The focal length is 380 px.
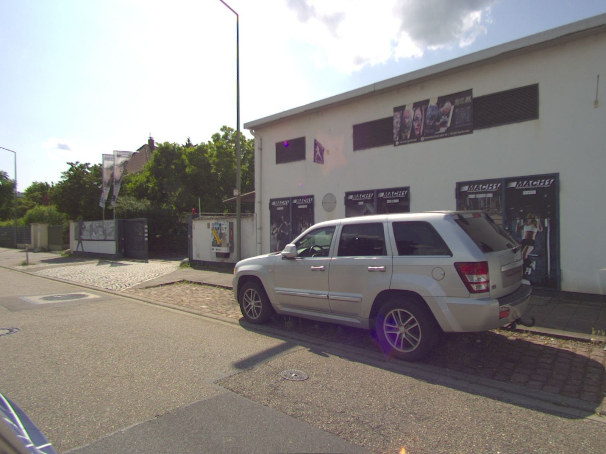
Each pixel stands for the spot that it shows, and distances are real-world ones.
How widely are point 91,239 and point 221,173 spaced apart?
831 centimetres

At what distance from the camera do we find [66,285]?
1206cm

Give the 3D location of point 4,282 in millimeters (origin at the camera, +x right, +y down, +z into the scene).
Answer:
(-9979, 1796, 12922)

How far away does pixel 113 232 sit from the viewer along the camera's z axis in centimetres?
2009

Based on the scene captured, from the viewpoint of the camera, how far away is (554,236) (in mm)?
6683

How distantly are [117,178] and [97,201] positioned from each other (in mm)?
3606

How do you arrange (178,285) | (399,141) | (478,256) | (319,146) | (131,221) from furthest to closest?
(131,221), (178,285), (319,146), (399,141), (478,256)

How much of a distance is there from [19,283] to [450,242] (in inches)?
547

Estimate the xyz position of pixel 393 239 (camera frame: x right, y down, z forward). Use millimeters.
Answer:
(1084, 143, 4493)

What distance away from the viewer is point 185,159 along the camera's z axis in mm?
23935

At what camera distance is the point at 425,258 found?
4199 mm

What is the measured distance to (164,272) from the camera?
13698 millimetres

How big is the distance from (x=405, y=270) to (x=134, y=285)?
905 centimetres

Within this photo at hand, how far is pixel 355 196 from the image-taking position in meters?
9.52

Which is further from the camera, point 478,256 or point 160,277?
point 160,277

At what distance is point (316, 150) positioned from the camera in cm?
1046

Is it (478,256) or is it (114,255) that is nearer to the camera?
(478,256)

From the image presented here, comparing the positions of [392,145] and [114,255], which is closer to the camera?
[392,145]

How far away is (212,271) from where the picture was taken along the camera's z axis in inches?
518

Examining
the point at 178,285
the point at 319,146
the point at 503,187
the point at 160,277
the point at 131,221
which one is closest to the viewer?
the point at 503,187

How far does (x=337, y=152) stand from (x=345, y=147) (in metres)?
0.27

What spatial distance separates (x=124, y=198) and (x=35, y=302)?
16498mm

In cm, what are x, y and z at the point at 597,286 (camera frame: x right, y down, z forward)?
(494, 97, 622)
